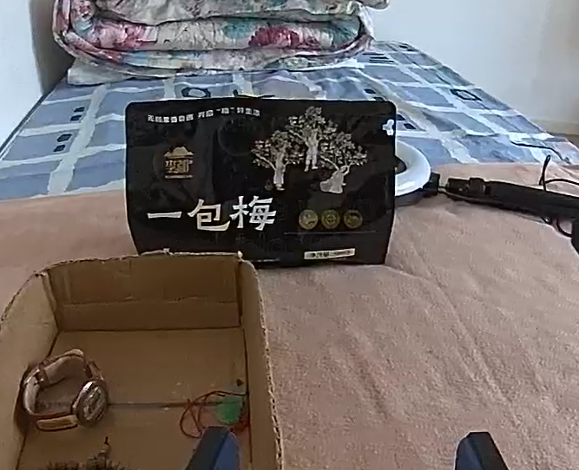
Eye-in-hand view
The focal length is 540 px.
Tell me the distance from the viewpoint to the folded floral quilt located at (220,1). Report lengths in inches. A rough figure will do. About 43 inches.
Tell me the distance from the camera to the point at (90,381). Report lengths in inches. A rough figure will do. About 13 inches.
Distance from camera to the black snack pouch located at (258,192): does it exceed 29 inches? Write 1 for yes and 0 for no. 0
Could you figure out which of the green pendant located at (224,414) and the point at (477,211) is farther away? The point at (477,211).
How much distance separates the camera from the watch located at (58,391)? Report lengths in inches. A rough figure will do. About 13 inches.
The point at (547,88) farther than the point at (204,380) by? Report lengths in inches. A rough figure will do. About 60 inches.
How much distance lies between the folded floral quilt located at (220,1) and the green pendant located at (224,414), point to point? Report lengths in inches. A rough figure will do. About 40 inches.
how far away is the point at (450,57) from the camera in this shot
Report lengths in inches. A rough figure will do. About 70 inches.
